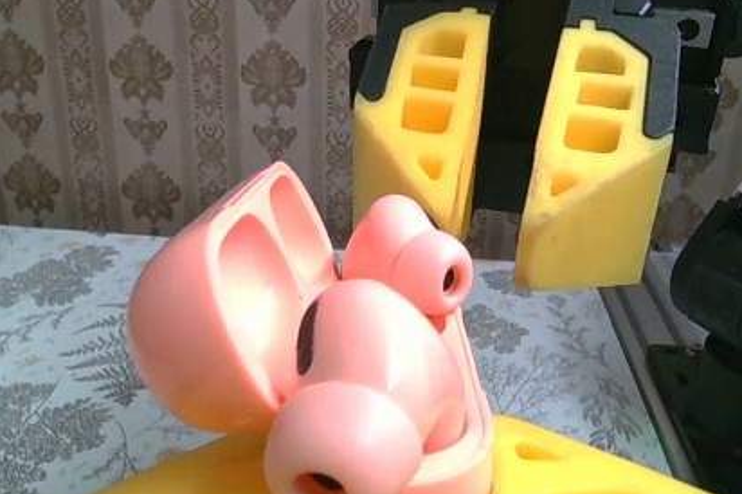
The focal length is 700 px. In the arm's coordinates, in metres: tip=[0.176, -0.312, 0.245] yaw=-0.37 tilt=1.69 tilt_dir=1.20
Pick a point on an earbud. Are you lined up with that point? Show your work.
Earbud: at (377, 401)
Spot straight below the gripper: (390, 451)
Error right in the picture ≈ -0.002 m
Error up in the picture ≈ -0.029 m (as if seen from straight overhead; perspective puts the point's pixel above the landing spot)
Picture right, in the arm's axes = (cos(yaw), sin(yaw)) = (cos(-0.37), sin(-0.37)) = (0.932, -0.362)
Picture up, in the arm's axes = (-sin(yaw), cos(yaw)) = (0.362, 0.932)
Move = error right * picture right + error up * picture up = -0.002 * (0.932, -0.362) + (-0.029) * (0.362, 0.932) = (-0.012, -0.026) m
Target = tip + move = (0.176, -0.312) + (-0.012, -0.026) = (0.164, -0.338) m
Distance to move = sqrt((-0.012)^2 + (-0.026)^2) = 0.029 m
Lined up (within 0.02 m)? 0.029 >= 0.02, so no
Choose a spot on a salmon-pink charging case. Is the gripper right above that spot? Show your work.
Salmon-pink charging case: at (220, 300)
Spot straight below the gripper: (390, 451)
Error right in the picture ≈ -0.015 m
Error up in the picture ≈ -0.023 m (as if seen from straight overhead; perspective puts the point's pixel above the landing spot)
Picture right, in the arm's axes = (cos(yaw), sin(yaw)) = (cos(-0.37), sin(-0.37)) = (0.932, -0.362)
Picture up, in the arm's axes = (-sin(yaw), cos(yaw)) = (0.362, 0.932)
Move = error right * picture right + error up * picture up = -0.015 * (0.932, -0.362) + (-0.023) * (0.362, 0.932) = (-0.022, -0.016) m
Target = tip + move = (0.176, -0.312) + (-0.022, -0.016) = (0.154, -0.328) m
Distance to move = sqrt((-0.022)^2 + (-0.016)^2) = 0.027 m
Lined up (within 0.02 m)? 0.027 >= 0.02, so no
